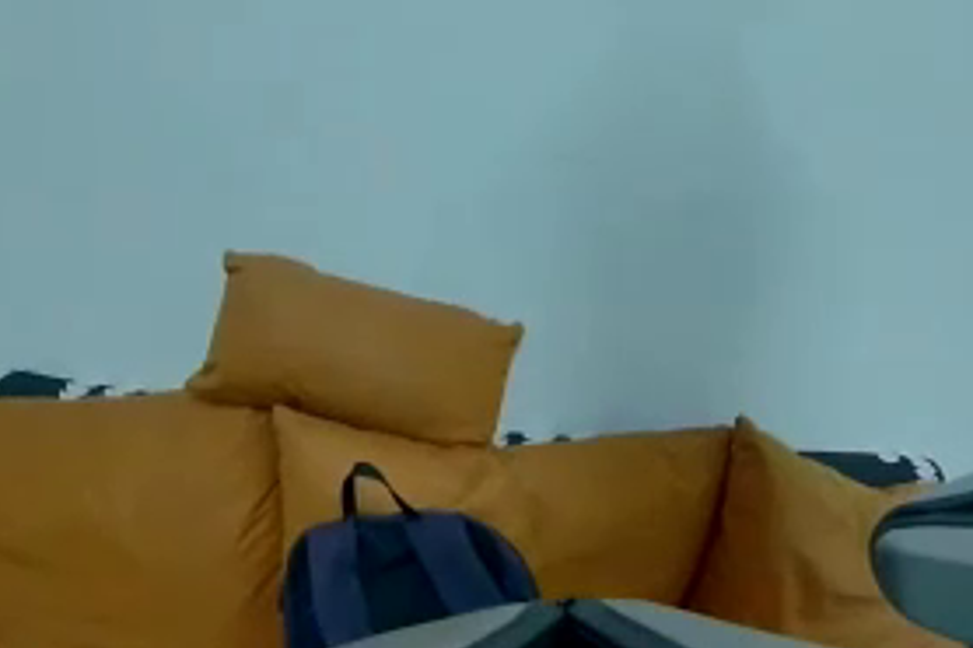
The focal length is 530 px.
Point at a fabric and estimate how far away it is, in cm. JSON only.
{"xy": [306, 338], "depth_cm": 53.0}
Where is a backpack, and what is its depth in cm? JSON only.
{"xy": [358, 576], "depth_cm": 40.4}
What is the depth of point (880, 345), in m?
0.739
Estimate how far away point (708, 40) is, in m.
0.590
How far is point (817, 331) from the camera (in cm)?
72.0
